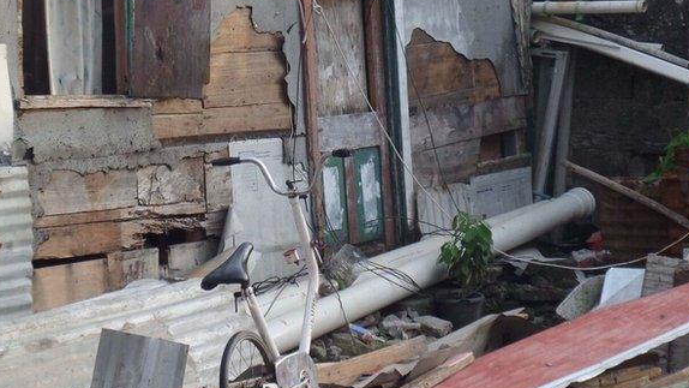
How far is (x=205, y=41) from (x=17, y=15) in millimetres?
1577

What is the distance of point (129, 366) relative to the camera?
5.80m

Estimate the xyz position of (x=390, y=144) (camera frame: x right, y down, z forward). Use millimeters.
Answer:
(387, -414, 10789)

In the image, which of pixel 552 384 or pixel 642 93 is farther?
pixel 642 93

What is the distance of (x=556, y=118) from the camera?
1258 centimetres

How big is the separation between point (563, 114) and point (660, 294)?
4.92 metres

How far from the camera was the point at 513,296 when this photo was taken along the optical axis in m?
10.3

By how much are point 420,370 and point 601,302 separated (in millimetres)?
1960

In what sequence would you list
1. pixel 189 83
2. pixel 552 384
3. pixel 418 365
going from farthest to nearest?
1. pixel 189 83
2. pixel 418 365
3. pixel 552 384

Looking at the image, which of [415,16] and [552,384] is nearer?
[552,384]

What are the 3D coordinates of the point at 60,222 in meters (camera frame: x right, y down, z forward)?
(-1.78, 0.18, 7.94)

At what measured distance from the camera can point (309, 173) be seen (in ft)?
32.5

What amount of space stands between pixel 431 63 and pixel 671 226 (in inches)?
100

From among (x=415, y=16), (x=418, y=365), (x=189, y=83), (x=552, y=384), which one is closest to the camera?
(x=552, y=384)

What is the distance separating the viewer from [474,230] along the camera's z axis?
32.8 feet

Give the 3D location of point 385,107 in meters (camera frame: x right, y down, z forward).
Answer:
(0.35, -0.73, 10.85)

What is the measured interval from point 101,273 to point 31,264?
562 millimetres

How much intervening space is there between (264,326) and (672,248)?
5.27 meters

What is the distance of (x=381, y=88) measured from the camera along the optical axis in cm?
1081

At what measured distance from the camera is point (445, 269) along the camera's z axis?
1001 centimetres

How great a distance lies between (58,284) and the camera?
312 inches

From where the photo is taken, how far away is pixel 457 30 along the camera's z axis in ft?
38.0
